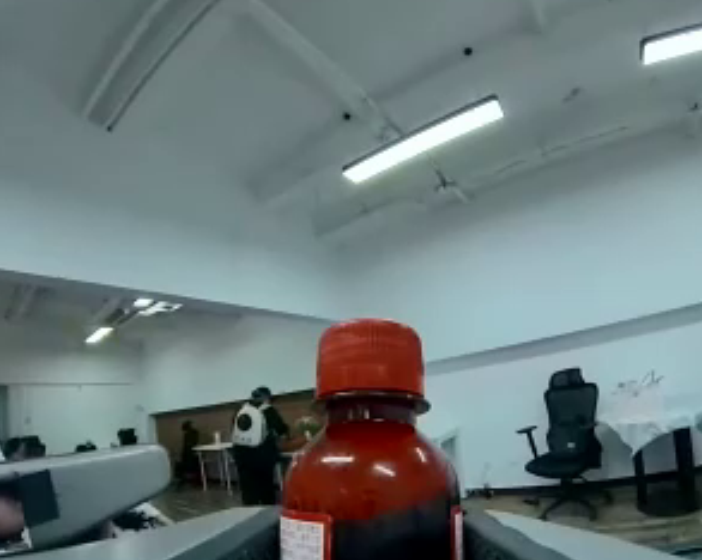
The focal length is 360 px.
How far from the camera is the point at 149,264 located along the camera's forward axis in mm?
2640

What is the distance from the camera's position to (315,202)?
13.847 ft

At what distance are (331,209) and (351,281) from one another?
3.083 ft

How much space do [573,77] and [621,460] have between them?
3.45m

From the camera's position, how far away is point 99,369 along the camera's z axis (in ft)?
21.05

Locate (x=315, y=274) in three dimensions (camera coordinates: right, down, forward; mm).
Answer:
(-426, -75, 4312)

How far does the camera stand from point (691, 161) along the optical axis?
102.99 inches

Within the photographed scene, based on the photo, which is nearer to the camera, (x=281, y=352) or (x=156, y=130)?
(x=156, y=130)

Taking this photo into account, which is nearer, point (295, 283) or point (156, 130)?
point (156, 130)

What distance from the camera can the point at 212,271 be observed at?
10.229 feet

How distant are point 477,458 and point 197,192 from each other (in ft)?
12.64

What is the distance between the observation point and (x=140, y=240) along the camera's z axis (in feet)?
8.68

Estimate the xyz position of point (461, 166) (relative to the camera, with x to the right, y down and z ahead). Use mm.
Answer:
(1141, -1218, 3710)

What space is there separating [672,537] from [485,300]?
105.18 inches

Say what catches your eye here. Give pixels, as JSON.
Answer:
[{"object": "small bottle", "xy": [372, 558]}]

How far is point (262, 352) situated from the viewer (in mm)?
5474

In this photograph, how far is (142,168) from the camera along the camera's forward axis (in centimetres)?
285.0

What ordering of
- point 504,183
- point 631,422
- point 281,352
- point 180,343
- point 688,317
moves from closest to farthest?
point 631,422
point 688,317
point 504,183
point 281,352
point 180,343
